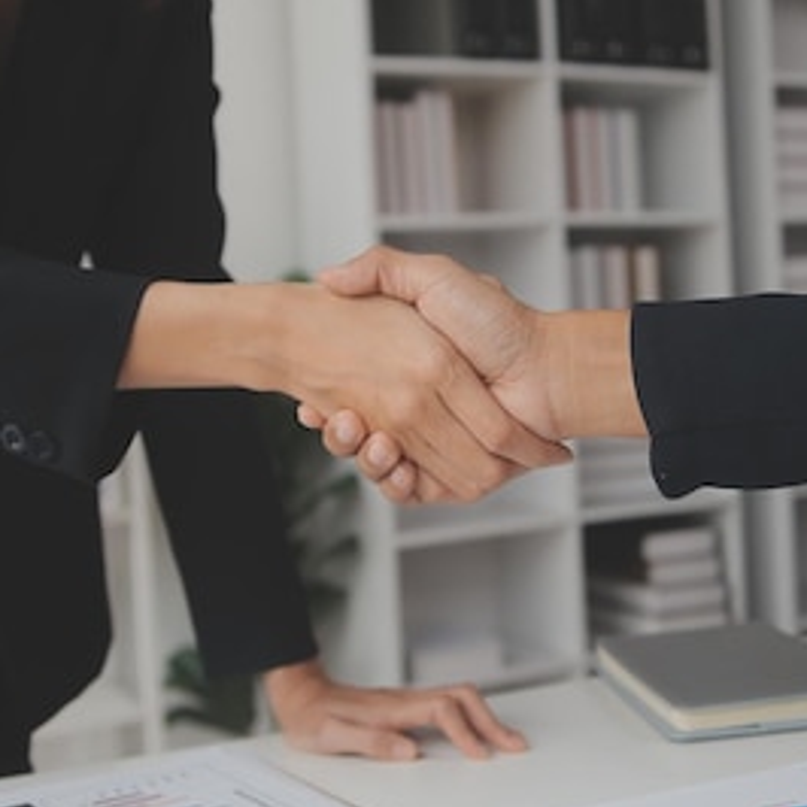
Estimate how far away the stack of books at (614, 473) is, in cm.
376.0
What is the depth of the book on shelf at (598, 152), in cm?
376.6
